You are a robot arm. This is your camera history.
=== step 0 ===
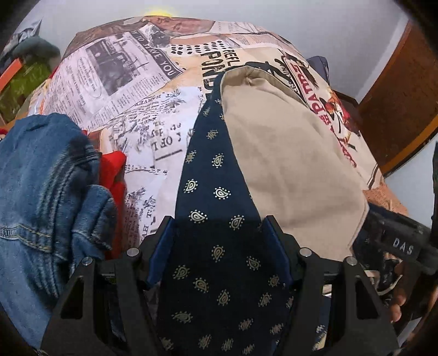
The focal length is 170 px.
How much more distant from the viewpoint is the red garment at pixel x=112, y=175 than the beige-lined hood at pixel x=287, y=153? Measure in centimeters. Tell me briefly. Roughly 2.8 centimetres farther from the camera.
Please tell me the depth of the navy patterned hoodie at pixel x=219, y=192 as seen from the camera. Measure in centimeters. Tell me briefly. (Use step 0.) Roughly 11.4 centimetres from the viewpoint.
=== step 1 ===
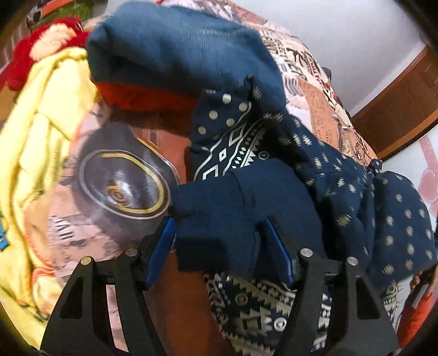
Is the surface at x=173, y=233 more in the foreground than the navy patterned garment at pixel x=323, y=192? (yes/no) Yes
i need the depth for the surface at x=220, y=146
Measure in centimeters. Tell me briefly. 16.5 centimetres from the camera.
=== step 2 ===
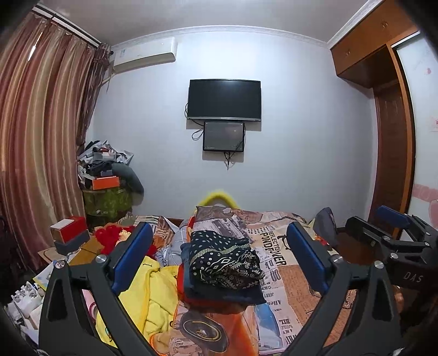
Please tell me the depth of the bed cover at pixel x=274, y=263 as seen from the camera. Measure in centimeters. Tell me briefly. Looks like 56.2 centimetres.
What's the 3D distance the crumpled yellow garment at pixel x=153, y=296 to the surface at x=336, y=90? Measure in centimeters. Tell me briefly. My estimate is 244.9 centimetres.
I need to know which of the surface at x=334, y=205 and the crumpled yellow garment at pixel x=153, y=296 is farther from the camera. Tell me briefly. The farther one is the surface at x=334, y=205.
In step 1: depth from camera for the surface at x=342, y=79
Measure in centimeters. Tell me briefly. 125.4 centimetres from the camera.
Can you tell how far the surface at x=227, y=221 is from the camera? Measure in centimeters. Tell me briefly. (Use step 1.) It's roughly 11.9 centimetres from the lens.
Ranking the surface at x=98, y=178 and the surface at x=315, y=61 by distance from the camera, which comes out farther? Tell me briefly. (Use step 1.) It would be the surface at x=315, y=61.
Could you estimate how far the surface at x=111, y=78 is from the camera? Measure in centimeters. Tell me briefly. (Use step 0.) That's 22.0 centimetres.
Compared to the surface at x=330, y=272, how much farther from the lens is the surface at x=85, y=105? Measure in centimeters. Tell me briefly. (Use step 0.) Close to 14.6 centimetres.
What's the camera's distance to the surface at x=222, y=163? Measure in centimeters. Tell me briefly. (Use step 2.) Around 170.5 centimetres.
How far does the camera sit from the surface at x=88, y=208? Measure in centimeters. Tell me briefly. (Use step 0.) It's about 8.0 centimetres away.
